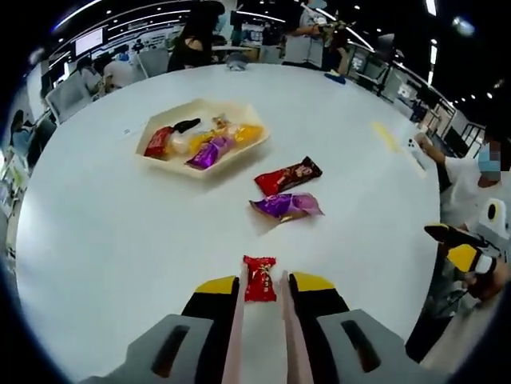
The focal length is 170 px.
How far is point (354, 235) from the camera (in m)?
0.19
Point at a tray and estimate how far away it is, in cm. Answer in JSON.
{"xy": [201, 108], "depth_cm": 30.2}
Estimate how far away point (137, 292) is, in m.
0.12
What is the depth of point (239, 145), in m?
0.24
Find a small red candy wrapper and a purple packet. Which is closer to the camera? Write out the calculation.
Small red candy wrapper: at (259, 291), depth ≈ 14.0 cm
Purple packet: at (286, 207), depth ≈ 18.4 cm
Depths: 14.0 < 18.4
Answer: small red candy wrapper
